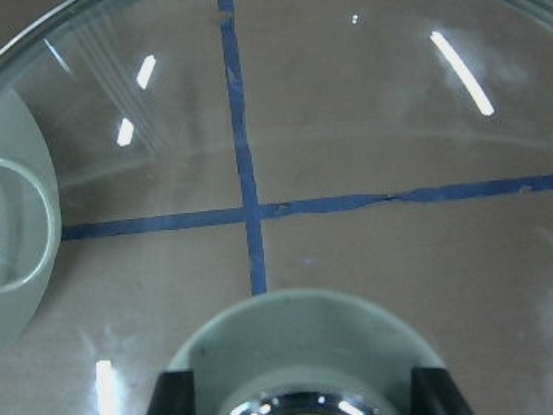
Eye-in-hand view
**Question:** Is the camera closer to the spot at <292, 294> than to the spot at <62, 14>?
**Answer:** yes

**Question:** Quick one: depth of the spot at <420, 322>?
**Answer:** approx. 48 cm

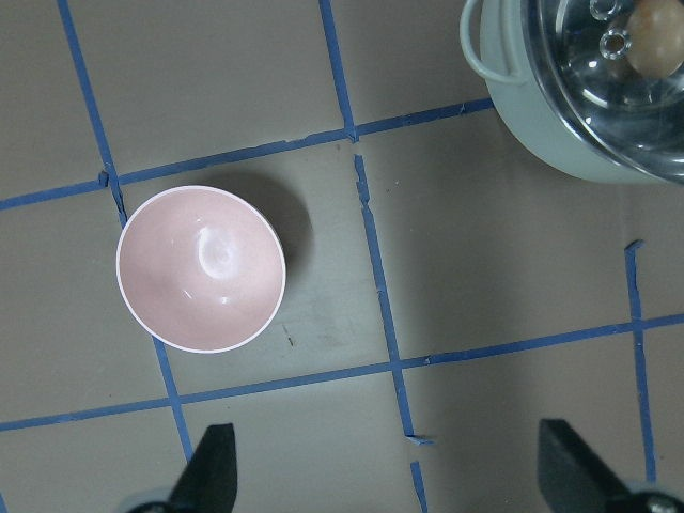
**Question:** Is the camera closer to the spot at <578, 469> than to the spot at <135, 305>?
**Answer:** yes

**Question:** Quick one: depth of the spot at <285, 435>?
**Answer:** approx. 53 cm

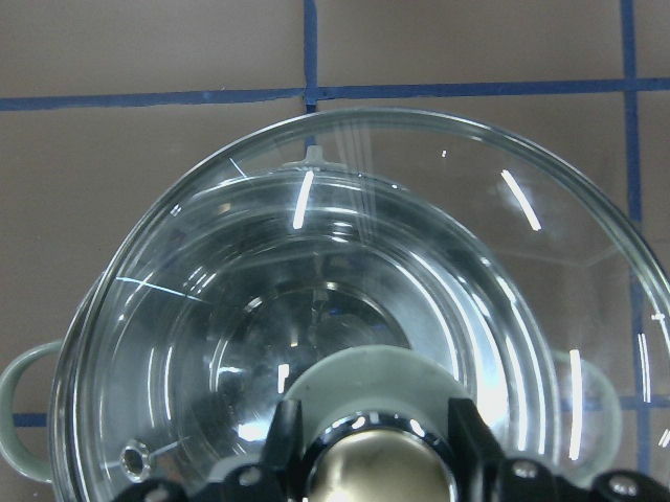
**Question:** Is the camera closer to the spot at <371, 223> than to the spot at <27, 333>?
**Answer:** yes

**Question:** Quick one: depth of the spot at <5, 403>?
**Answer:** approx. 24 cm

